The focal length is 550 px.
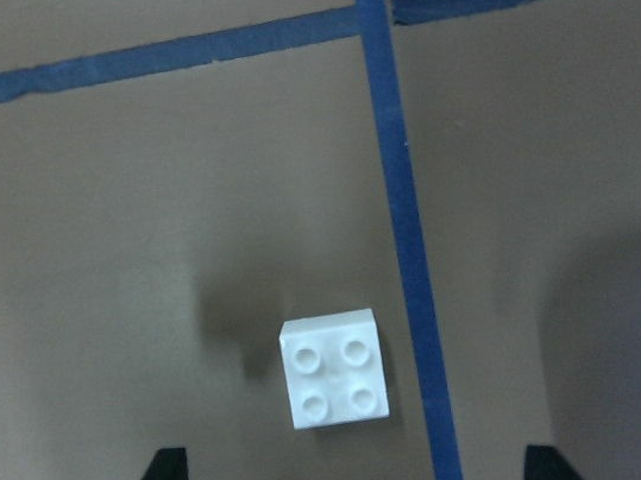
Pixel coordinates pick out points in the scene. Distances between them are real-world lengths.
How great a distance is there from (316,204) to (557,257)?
0.085 meters

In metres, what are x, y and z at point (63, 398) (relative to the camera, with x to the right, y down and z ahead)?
(-0.094, 0.058, 0.199)

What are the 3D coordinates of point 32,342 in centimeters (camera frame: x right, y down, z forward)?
(-10.4, 3.7, 19.8)

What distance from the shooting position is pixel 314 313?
0.196m

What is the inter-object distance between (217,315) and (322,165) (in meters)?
0.065

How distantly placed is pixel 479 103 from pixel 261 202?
8.2 centimetres

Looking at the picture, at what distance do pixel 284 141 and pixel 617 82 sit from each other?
0.114 metres

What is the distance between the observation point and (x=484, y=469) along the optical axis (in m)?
0.200

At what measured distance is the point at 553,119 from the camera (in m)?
0.187

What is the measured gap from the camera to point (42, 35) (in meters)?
0.186

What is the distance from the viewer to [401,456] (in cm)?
20.0

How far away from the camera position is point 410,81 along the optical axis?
0.186 m

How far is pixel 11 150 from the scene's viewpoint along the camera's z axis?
190mm

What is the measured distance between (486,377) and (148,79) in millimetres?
157

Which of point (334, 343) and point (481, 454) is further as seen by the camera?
point (481, 454)

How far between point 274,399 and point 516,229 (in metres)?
0.105

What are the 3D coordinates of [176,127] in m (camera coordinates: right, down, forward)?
(-0.049, -0.038, 0.189)

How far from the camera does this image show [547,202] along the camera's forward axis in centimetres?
19.0

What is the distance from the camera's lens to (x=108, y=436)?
0.201 m
